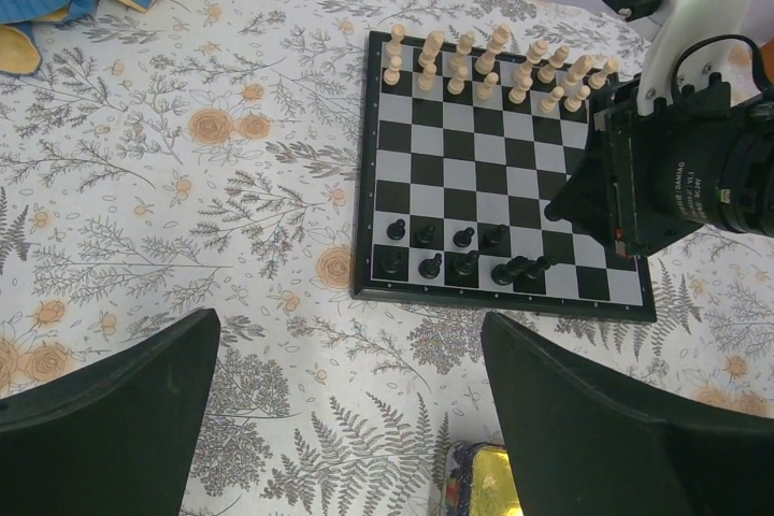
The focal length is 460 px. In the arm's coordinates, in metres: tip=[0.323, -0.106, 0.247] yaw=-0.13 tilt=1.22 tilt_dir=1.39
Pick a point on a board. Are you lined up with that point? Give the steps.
Board: at (469, 160)
Going straight down, the gripper lands at: (312, 385)
Error right in the picture: about 0.140 m
Error up in the picture: about 0.210 m
Picture right, in the arm's axes = (cos(yaw), sin(yaw)) = (cos(-0.13), sin(-0.13)) = (0.992, -0.130)
Picture up, in the arm's axes = (-sin(yaw), cos(yaw)) = (0.130, 0.992)
Move = error right * picture right + error up * picture up = 0.140 * (0.992, -0.130) + 0.210 * (0.130, 0.992) = (0.166, 0.190) m
Goal = tip + move = (0.323, -0.106) + (0.166, 0.190) = (0.489, 0.084) m
Length of the move = sqrt(0.166^2 + 0.190^2) = 0.252 m
Lined up (within 0.02 m)? 0.252 >= 0.02, so no
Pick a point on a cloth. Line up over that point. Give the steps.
Cloth: at (146, 167)
Going straight down, the gripper lands at: (312, 385)
Error right in the picture: about -0.155 m
Error up in the picture: about 0.184 m
Picture right, in the arm's axes = (cos(yaw), sin(yaw)) = (cos(-0.13), sin(-0.13)) = (0.992, -0.130)
Picture up, in the arm's axes = (-sin(yaw), cos(yaw)) = (0.130, 0.992)
Move = error right * picture right + error up * picture up = -0.155 * (0.992, -0.130) + 0.184 * (0.130, 0.992) = (-0.130, 0.203) m
Goal = tip + move = (0.323, -0.106) + (-0.130, 0.203) = (0.193, 0.097) m
Length of the move = sqrt((-0.130)^2 + 0.203^2) = 0.241 m
Lined up already (within 0.02 m)? 0.241 >= 0.02, so no
